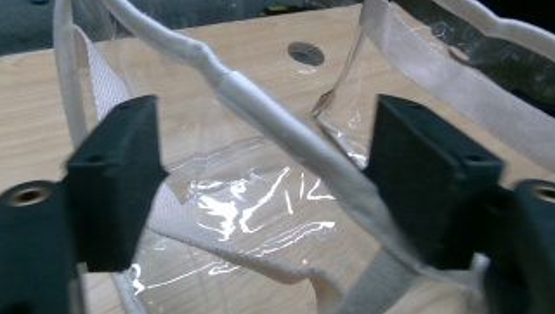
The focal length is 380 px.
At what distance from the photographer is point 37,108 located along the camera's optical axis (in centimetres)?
31.7

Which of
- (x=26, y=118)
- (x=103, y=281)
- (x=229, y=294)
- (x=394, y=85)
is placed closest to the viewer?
(x=103, y=281)

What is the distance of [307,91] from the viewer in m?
0.437

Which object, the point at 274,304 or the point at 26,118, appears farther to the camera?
the point at 26,118

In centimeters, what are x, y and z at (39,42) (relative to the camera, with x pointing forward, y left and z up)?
(123.4, 84.8, 40.6)

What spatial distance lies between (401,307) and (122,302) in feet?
0.679

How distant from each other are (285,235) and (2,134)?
0.821 feet

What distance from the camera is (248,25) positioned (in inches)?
19.14

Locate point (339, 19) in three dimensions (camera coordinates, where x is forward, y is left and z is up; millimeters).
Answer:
(553, -90, 202)

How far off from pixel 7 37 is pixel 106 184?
59.74 inches

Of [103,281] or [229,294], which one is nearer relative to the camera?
[103,281]

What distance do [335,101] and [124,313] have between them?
0.299 meters

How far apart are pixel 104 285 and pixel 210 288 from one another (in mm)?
73

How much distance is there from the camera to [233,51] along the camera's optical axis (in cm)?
44.6

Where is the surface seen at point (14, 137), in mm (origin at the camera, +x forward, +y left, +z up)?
(293, 220, 16)

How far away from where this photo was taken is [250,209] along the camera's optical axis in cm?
31.2

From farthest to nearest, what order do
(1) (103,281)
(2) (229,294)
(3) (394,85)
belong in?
(3) (394,85), (2) (229,294), (1) (103,281)

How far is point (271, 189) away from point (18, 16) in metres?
1.462

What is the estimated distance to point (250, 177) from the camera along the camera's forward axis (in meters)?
0.326

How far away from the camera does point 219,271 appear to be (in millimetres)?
281

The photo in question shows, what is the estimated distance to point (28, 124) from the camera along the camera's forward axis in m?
0.305

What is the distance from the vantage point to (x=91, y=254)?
0.257ft
